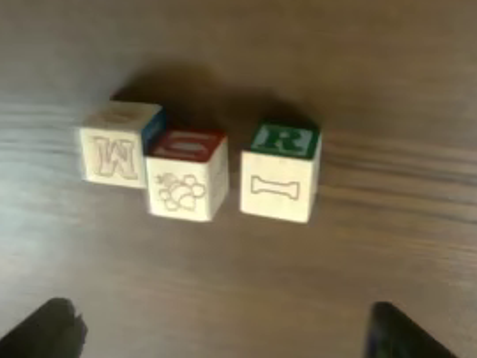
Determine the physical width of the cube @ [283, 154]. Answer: approx. 3.0 centimetres
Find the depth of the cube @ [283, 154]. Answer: approx. 23.3 centimetres
